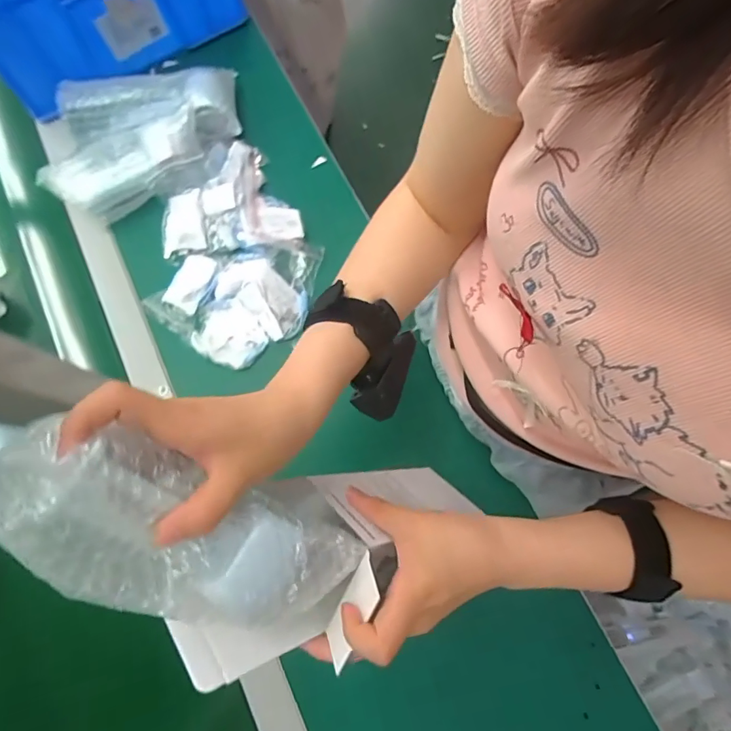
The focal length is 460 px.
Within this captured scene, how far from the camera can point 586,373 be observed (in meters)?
0.228

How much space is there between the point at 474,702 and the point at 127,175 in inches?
26.98

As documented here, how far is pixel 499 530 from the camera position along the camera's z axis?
1.011 ft

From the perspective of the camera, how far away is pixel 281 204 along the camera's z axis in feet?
1.876

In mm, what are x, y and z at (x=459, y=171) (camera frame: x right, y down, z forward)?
(60, -128, 309)

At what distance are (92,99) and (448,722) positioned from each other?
773mm

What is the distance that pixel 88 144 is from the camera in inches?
20.96

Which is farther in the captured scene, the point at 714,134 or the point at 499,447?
the point at 499,447

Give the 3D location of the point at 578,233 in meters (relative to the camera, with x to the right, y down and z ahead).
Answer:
(0.088, -0.055, 0.201)

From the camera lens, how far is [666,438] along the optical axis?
0.207 m

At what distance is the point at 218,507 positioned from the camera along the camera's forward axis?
0.227 metres

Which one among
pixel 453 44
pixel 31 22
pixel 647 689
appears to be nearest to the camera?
pixel 453 44

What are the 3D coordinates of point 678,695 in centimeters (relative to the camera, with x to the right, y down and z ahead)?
(59.7, 63.6, 94.2)

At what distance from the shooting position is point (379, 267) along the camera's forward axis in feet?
1.111

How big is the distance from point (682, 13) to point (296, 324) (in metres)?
0.445

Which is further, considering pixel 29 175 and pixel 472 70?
pixel 29 175

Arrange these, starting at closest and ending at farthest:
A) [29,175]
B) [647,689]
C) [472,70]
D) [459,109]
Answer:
[472,70]
[459,109]
[29,175]
[647,689]

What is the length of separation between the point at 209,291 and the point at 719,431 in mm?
485

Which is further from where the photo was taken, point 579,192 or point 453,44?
point 453,44

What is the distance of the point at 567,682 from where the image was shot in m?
0.459

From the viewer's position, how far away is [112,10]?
1.775ft

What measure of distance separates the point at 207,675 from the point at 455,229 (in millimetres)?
324

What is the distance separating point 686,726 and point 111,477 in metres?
1.197
